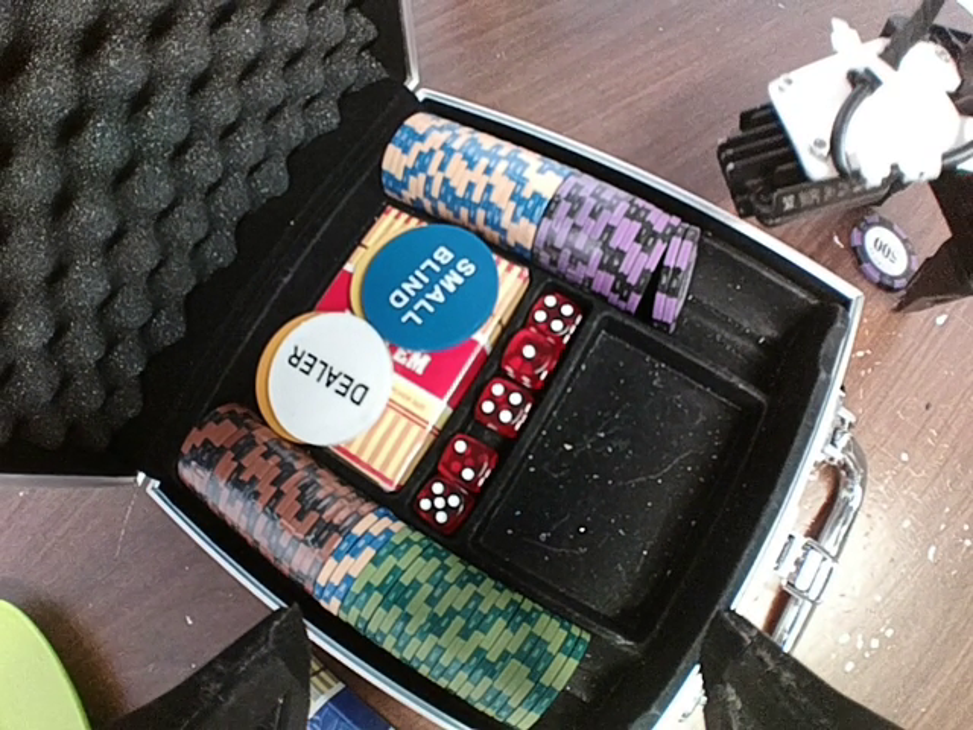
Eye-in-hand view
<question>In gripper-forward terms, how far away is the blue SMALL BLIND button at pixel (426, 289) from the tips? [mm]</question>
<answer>Approximately 108 millimetres.</answer>
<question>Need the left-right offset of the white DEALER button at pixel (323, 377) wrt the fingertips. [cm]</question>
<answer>6.3 centimetres left.</answer>
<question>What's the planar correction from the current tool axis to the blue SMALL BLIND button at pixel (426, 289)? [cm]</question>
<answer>The sideways and vertical offset from the gripper's axis to the blue SMALL BLIND button at pixel (426, 289) is 2.7 centimetres left and 4.3 centimetres up.</answer>
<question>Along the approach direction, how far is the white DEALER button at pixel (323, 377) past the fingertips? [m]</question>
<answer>The white DEALER button at pixel (323, 377) is 0.091 metres ahead.</answer>
